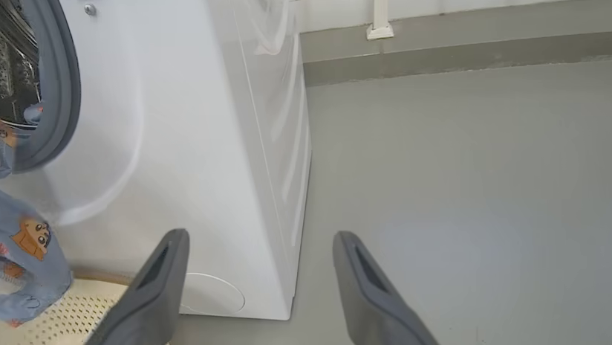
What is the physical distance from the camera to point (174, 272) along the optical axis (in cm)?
8.2

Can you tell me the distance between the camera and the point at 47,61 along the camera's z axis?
28.3cm

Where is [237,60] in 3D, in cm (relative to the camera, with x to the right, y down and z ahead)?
(-5.5, -9.0, 29.2)

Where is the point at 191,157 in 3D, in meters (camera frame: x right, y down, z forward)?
(-0.103, -0.014, 0.322)

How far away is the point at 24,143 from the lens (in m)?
0.35

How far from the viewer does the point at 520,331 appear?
47.5 centimetres

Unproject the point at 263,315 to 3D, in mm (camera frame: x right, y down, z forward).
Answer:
(-58, 196, 491)

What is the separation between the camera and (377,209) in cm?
66.0

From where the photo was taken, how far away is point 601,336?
461 mm

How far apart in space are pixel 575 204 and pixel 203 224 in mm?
571

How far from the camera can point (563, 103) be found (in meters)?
0.83

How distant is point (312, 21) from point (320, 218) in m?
0.70

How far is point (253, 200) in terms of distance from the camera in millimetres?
353

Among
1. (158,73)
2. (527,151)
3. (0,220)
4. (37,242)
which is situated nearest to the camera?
(158,73)

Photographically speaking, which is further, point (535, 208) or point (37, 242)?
point (535, 208)

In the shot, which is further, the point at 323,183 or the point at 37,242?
the point at 323,183

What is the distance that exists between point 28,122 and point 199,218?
0.933 feet

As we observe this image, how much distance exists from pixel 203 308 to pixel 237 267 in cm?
12.0

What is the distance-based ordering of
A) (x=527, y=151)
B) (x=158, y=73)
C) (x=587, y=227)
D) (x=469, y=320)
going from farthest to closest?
(x=527, y=151) > (x=587, y=227) > (x=469, y=320) > (x=158, y=73)

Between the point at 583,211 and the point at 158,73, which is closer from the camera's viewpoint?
the point at 158,73

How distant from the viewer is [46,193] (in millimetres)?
393

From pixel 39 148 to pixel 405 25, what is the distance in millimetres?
1032

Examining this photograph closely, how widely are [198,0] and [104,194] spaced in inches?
9.73
